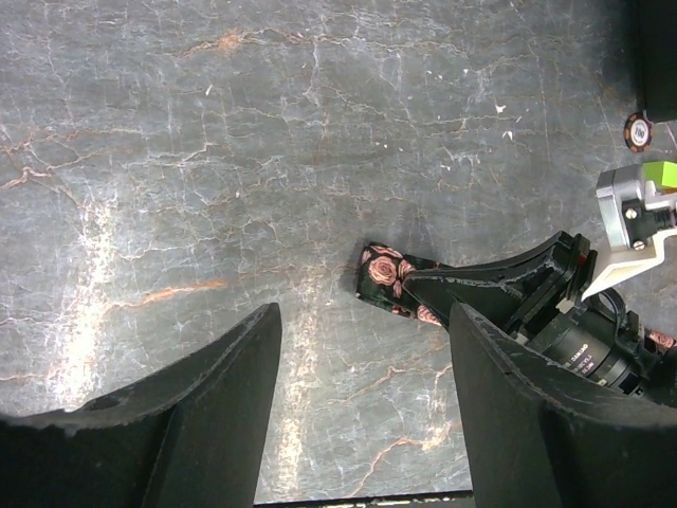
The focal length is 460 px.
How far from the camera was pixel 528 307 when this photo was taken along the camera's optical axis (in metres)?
0.29

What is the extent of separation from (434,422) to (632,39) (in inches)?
16.74

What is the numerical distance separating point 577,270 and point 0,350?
35.8 centimetres

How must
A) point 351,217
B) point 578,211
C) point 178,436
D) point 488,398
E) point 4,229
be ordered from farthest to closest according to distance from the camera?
point 578,211 → point 351,217 → point 4,229 → point 488,398 → point 178,436

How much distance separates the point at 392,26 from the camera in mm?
357

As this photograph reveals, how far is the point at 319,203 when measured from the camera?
0.35 metres

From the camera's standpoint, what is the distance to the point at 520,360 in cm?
9.2

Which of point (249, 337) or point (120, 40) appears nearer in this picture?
point (249, 337)

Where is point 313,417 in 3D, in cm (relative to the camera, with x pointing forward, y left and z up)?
(36.2, 1.9, -12.9)

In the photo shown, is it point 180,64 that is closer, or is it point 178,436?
point 178,436

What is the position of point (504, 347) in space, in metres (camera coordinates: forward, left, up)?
(0.100, -0.037, -0.021)

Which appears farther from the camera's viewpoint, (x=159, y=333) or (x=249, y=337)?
(x=159, y=333)

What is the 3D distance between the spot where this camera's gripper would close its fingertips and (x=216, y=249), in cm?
20.3

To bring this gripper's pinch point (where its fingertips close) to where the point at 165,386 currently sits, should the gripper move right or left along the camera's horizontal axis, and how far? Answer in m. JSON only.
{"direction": "left", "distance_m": 0.040}

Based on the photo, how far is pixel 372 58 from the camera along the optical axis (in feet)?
1.16

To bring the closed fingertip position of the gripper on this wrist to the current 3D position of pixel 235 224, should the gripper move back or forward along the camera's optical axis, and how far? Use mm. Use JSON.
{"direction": "forward", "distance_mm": 182}

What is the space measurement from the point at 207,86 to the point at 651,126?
44.0cm

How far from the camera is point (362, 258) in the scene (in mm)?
359

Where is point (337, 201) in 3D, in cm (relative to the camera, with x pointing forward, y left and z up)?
(35.4, 0.0, 4.0)

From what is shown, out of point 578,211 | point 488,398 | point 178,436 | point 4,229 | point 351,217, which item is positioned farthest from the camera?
point 578,211

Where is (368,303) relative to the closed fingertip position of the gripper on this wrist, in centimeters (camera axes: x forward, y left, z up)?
(22.0, -1.6, -2.1)

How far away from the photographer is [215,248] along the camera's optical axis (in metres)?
0.33

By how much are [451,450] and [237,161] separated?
0.31m

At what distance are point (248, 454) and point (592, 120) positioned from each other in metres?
0.46

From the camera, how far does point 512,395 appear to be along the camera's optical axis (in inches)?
3.21

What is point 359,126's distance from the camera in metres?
0.35

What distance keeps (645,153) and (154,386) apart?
53.5cm
